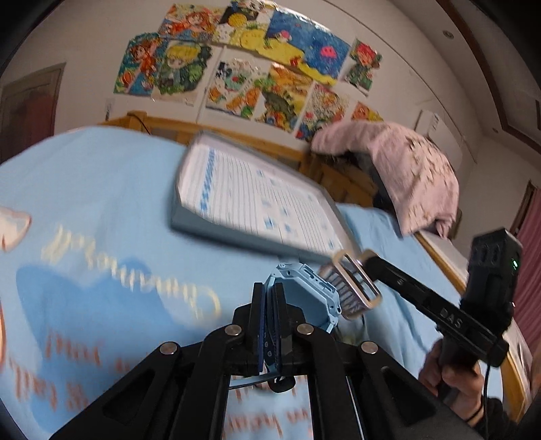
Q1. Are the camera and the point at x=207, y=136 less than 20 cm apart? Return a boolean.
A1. False

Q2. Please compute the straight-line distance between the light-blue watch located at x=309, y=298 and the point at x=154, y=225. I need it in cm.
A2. 19.4

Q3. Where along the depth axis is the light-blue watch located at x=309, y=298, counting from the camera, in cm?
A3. 12.7

